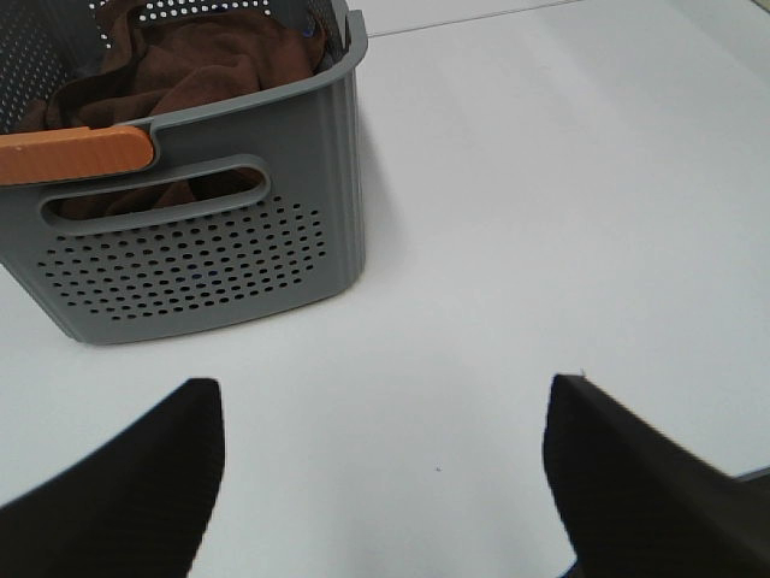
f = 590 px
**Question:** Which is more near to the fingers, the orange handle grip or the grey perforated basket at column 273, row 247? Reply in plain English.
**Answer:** Looking at the orange handle grip and the grey perforated basket, the one closer to the robot's fingers is the orange handle grip.

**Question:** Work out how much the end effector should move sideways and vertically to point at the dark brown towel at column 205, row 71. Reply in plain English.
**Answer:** The planar move that aligns the end effector with the dark brown towel at column 205, row 71 is 12.1 centimetres left and 4.9 centimetres up.

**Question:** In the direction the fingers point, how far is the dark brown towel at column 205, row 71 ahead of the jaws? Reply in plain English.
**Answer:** Projected onto the approach axis, the distance from the fingertips to the dark brown towel at column 205, row 71 comes to 34.5 centimetres.

